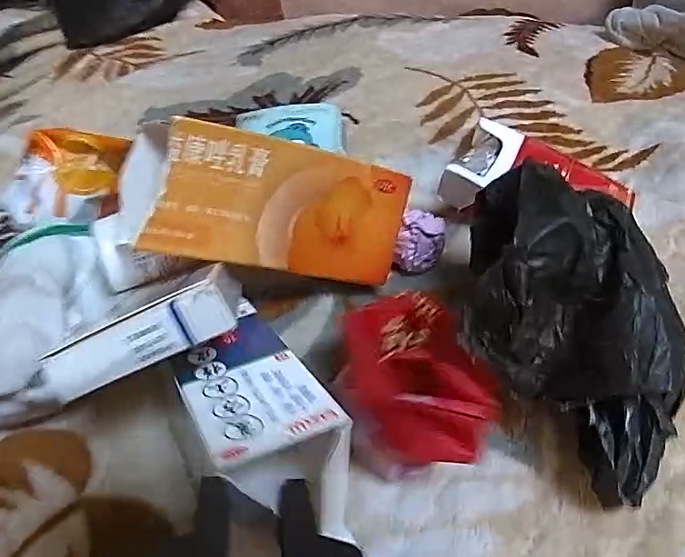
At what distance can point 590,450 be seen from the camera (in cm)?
15.7

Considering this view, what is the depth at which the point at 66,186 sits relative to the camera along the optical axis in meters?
0.23

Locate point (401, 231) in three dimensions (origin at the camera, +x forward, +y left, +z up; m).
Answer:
(0.229, -0.024, 0.020)

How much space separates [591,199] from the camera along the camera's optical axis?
0.543 feet

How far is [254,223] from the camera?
186mm

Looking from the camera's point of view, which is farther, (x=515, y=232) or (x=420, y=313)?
(x=420, y=313)

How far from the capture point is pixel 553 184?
169 millimetres

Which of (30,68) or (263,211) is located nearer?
(263,211)

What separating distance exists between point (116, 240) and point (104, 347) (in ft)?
0.22

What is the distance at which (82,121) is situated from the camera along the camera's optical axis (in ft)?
1.19

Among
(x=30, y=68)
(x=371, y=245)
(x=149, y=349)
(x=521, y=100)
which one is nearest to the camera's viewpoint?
(x=149, y=349)

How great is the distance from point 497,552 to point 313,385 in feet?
0.26

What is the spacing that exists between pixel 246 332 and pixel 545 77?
336 mm

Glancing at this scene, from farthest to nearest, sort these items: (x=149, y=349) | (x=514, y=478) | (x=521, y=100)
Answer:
(x=521, y=100), (x=514, y=478), (x=149, y=349)

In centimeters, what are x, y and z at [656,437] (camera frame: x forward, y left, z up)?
(14.4, -9.6, -4.3)

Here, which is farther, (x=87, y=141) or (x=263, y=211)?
(x=87, y=141)

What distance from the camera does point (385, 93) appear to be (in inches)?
14.19

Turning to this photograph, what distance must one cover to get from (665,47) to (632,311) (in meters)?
0.43

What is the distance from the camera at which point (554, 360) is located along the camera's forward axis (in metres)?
0.16

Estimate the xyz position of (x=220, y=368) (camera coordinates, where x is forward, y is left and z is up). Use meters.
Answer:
(0.150, 0.034, -0.025)

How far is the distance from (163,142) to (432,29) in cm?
37.7

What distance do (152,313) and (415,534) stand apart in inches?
3.98

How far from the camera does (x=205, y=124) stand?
167mm
